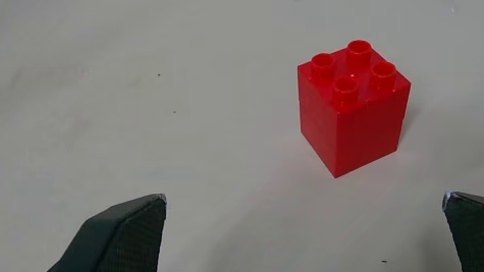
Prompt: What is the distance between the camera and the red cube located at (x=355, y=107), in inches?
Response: about 5.3 in

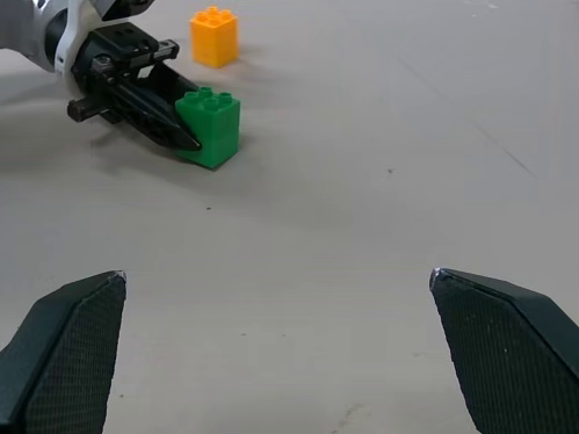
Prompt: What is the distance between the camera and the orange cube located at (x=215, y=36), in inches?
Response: about 15.3 in

